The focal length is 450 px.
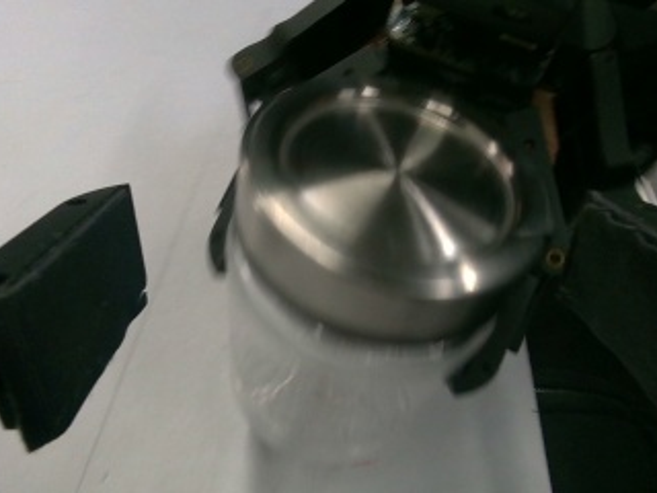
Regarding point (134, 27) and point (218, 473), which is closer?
point (218, 473)

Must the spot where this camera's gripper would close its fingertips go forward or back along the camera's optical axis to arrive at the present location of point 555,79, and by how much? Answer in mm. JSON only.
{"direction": "forward", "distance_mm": 31}

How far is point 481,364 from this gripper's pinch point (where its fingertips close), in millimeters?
54

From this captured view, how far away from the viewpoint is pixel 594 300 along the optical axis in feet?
0.272

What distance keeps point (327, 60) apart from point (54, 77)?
26.4 centimetres

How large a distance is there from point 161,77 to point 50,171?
117 millimetres

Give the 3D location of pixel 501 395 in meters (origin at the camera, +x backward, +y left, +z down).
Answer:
(-0.226, -0.088, 0.076)

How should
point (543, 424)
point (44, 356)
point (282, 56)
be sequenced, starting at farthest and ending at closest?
point (543, 424)
point (282, 56)
point (44, 356)

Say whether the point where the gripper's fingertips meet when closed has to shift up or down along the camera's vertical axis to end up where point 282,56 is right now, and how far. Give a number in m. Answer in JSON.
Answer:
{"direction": "up", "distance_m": 0.057}

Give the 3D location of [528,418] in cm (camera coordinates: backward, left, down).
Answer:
(-22.0, -9.9, 8.5)

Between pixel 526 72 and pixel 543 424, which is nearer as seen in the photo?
pixel 526 72

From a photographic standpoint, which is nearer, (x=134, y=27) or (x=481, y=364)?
(x=481, y=364)

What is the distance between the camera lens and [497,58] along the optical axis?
5.12 inches

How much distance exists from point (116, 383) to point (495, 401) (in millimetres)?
182

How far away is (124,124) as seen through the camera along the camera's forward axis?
29.8 cm

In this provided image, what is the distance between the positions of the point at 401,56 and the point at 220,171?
177mm

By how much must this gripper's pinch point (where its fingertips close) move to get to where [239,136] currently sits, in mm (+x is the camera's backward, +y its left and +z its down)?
(-202, 66, -72)

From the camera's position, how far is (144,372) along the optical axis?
0.204 metres

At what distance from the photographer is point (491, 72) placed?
0.430 feet

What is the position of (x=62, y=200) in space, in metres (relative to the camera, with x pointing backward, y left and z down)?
(-0.253, 0.152, -0.027)

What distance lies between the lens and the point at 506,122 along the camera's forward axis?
133mm

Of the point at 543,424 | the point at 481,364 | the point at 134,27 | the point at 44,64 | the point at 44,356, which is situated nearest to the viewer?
the point at 44,356

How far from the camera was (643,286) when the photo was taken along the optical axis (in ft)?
0.235

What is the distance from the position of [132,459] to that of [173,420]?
0.021 metres

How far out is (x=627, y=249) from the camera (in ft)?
0.245

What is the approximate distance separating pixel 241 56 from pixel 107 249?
0.320 ft

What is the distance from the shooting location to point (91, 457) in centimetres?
18.0
